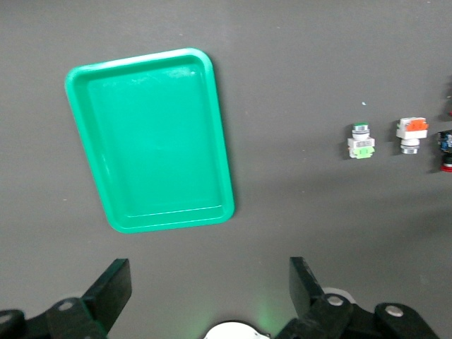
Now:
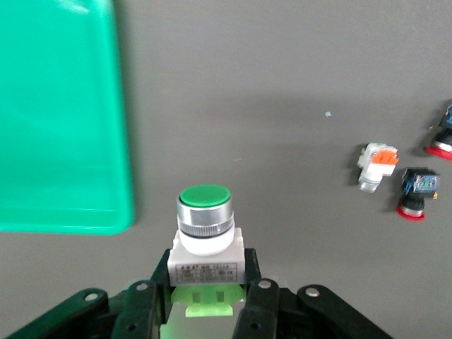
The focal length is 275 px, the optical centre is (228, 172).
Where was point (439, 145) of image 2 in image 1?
out of view
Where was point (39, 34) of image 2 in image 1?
[168, 94]
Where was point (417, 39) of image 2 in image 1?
[416, 38]
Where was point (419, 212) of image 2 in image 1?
out of view
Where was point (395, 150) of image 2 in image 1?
[423, 119]
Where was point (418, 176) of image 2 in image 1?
[449, 135]
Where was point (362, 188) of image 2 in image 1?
[406, 153]
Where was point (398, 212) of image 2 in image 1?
[444, 170]
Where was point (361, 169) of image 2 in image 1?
[400, 139]
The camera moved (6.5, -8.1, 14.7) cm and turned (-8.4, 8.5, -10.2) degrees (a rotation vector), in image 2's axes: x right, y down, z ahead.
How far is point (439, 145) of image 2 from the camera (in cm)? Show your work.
Match in image 1: out of view, so can't triangulate
Depth: about 36.1 cm
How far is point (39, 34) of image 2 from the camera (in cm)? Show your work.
Match in image 1: (168, 94)
Lens distortion: small
Corrected for the turn = (168, 94) rotated by (8.4, -8.5, 10.2) degrees = (139, 29)
Disparity in x = 139 - 39 = 100 px
Pixels from centre = 139 - 228 = -89 px
Depth = (focal length * move right - pixels from centre * move ahead) / disparity = (275 * 6.5 - (-89) * 14.7) / 100 = (1787.5 - (-1308.3)) / 100 = 3095.8 / 100 = 31.0 cm
